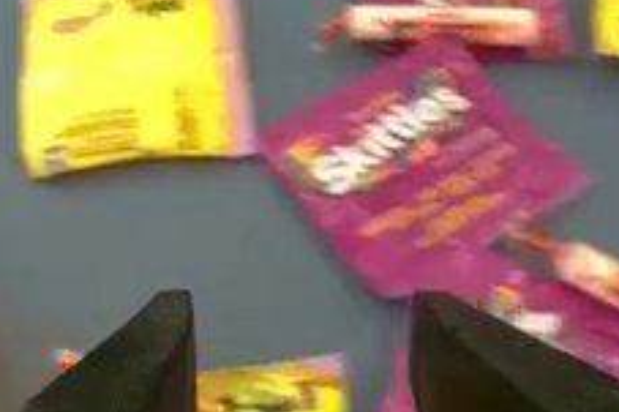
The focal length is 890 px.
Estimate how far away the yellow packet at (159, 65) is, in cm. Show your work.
Physical size ≈ 7.7 cm
Endpoints: (21, 81), (243, 56)
Apparent size = √((243 − 21)² + (81 − 56)²) = 223 px
Distance = focal length × physical size ÷ apparent size = 890 × 7.7 ÷ 223 = 30.7 cm
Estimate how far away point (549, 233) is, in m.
0.27
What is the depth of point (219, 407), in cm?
22.2
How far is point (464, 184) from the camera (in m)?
0.28
